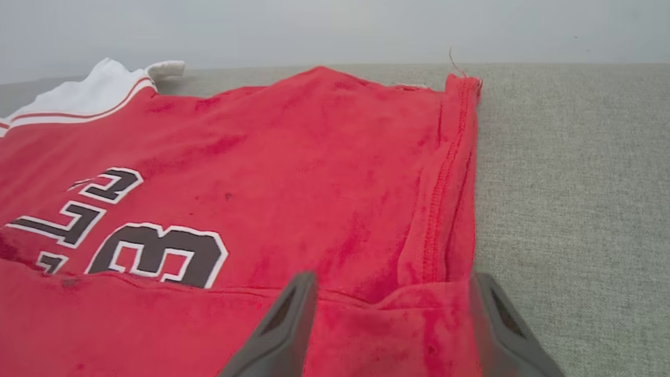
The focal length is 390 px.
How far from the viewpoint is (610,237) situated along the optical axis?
161 mm

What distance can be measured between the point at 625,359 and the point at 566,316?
0.026 meters

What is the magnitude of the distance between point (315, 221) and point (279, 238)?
2.0 centimetres

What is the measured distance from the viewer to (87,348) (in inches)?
7.01

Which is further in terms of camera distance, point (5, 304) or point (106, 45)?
point (106, 45)

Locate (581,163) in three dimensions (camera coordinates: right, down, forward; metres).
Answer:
(0.132, -0.015, 0.196)

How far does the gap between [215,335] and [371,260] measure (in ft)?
0.247

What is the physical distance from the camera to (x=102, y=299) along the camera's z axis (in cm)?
19.4

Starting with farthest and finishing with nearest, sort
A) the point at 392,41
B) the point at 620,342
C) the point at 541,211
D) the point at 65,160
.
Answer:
the point at 392,41 → the point at 65,160 → the point at 541,211 → the point at 620,342

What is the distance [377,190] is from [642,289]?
5.17 inches

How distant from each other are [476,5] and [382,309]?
1.281ft

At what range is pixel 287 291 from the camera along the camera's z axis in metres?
0.098

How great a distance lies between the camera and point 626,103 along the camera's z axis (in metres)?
0.225

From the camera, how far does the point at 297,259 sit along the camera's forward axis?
0.189 m

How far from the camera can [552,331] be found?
0.456ft

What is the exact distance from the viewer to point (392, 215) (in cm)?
19.5

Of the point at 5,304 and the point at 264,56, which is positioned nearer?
the point at 5,304

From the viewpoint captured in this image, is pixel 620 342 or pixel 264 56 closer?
pixel 620 342

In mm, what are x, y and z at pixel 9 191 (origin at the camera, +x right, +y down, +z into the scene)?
(-225, 4, 296)

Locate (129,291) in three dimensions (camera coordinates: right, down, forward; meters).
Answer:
(-0.098, 0.050, 0.194)

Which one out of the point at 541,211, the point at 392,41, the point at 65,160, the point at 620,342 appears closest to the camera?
the point at 620,342

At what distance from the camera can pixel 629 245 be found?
0.155m

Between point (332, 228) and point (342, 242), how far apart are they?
1.1 centimetres
